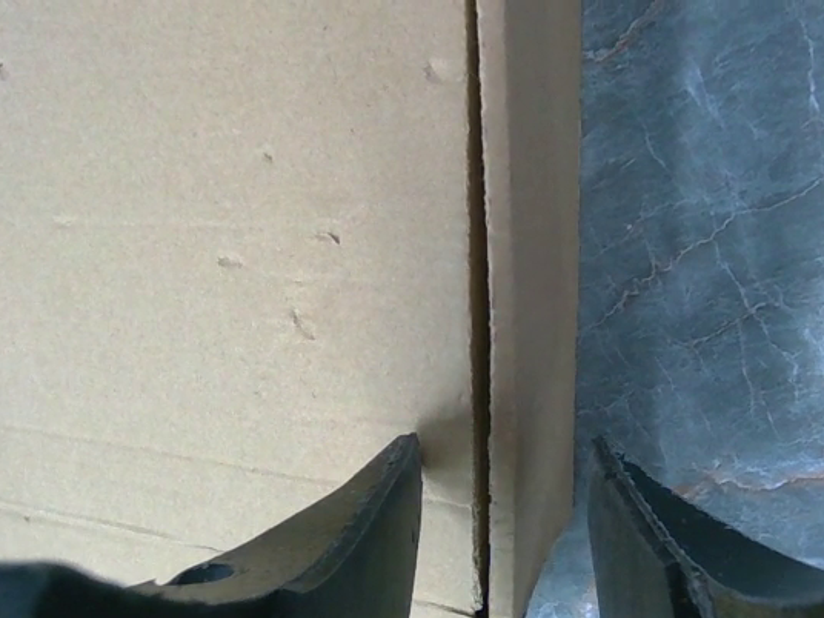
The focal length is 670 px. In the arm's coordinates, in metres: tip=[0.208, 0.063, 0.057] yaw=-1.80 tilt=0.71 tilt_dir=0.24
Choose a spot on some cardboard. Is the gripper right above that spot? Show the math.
Cardboard: at (171, 215)
Spot straight below the gripper: (503, 445)
Error right in the image: about -0.080 m
Error up in the image: about 0.050 m
Image right, in the arm's axes = (cos(yaw), sin(yaw)) = (cos(-1.80), sin(-1.80)) = (-0.227, -0.974)
Image up, in the arm's axes = (-sin(yaw), cos(yaw)) = (0.974, -0.227)
Move = error right * image right + error up * image up = -0.080 * (-0.227, -0.974) + 0.050 * (0.974, -0.227) = (0.067, 0.067) m
Target = tip + move = (0.208, 0.063) + (0.067, 0.067) = (0.275, 0.130) m
Distance to move = sqrt(0.067^2 + 0.067^2) = 0.095 m
Lined up (within 0.02 m)? 0.095 >= 0.02, so no
